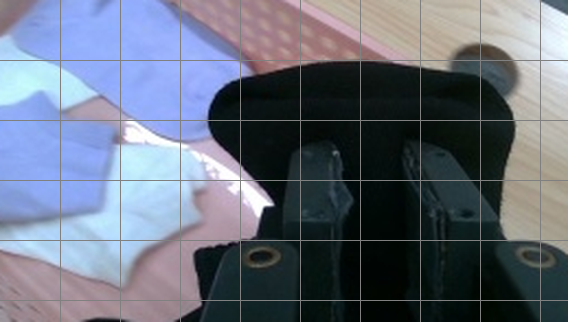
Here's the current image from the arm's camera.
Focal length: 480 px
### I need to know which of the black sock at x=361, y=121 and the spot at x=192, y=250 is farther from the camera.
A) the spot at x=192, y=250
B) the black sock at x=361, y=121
A) the spot at x=192, y=250

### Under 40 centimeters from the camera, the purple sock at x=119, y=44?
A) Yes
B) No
A) Yes

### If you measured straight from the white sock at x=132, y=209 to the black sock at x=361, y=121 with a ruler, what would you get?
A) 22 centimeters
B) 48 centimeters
A) 22 centimeters

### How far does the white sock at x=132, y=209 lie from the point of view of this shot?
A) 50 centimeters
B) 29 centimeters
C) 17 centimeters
B) 29 centimeters

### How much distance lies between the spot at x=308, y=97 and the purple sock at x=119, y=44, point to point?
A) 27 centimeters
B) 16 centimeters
A) 27 centimeters

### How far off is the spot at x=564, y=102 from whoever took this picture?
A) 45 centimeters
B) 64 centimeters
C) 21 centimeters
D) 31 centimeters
D) 31 centimeters

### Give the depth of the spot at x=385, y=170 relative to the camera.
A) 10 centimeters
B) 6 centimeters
A) 10 centimeters

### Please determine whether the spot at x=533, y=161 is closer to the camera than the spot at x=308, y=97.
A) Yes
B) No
B) No

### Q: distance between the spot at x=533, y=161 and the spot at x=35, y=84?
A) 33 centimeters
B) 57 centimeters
A) 33 centimeters

